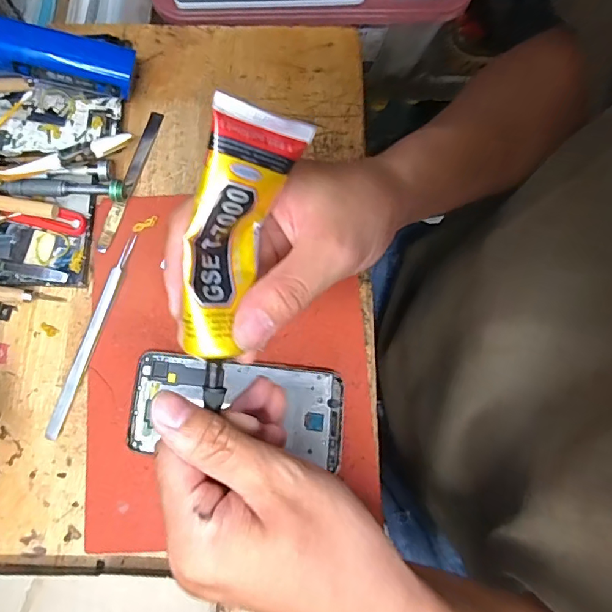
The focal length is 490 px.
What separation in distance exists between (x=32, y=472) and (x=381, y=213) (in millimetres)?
301

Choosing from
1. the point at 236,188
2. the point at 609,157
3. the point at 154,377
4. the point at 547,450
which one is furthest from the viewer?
the point at 154,377

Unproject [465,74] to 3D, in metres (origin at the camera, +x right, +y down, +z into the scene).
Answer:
(0.191, -0.289, 0.607)

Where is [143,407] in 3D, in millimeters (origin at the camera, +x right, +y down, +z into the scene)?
(-119, 71, 343)

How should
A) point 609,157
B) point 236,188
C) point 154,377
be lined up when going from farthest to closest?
1. point 154,377
2. point 609,157
3. point 236,188

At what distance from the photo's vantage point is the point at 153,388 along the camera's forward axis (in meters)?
0.34

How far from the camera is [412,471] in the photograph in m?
0.47

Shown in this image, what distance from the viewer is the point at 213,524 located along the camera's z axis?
0.666 feet

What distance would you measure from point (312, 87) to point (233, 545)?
0.34 meters

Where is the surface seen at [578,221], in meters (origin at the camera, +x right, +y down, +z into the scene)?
(0.145, -0.050, 0.291)

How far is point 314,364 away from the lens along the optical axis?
1.211ft

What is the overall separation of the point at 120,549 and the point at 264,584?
0.606 feet

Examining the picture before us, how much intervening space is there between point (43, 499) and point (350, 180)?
30.4 centimetres

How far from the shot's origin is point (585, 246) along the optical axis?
0.948ft

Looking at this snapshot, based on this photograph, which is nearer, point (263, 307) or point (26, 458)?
point (263, 307)

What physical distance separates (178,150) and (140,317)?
14.2cm

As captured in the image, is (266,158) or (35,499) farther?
(35,499)

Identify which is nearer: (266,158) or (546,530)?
(266,158)

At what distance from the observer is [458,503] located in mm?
404

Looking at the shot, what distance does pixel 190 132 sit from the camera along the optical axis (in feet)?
1.26

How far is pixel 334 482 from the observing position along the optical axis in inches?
8.87

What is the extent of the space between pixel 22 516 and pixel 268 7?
1.553 ft

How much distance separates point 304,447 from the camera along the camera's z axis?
353 millimetres
